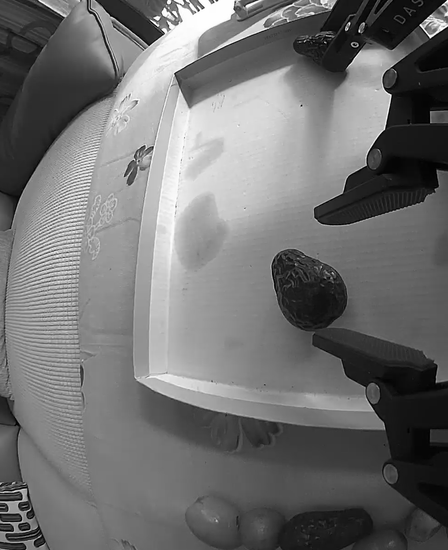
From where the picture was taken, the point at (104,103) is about 0.435m away.
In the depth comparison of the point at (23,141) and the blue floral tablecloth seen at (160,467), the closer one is the blue floral tablecloth seen at (160,467).
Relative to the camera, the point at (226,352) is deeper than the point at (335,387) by 0.042m.
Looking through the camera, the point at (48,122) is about 0.486m away.
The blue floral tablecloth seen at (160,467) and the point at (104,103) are 0.574m apart.
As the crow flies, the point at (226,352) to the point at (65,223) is 0.333m.
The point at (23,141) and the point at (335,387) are 0.809m apart.
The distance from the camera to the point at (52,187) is 0.423m.
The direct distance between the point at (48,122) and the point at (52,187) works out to 0.225m.
